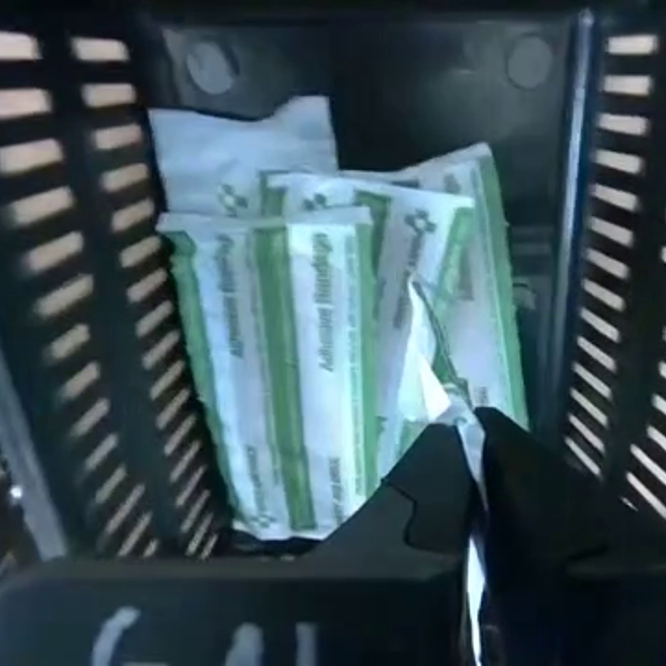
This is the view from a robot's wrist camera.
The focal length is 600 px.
I need the width of the white rectangular packet at (x=272, y=274). Report lengths in mm.
40 mm.

How much distance separates the camera from the thin white packet at (x=215, y=150)? Report lengths in mm.
117 mm.

Along the viewing direction, how far away is the white rectangular packet at (x=272, y=274)? Report lengths in mm.
122 mm.

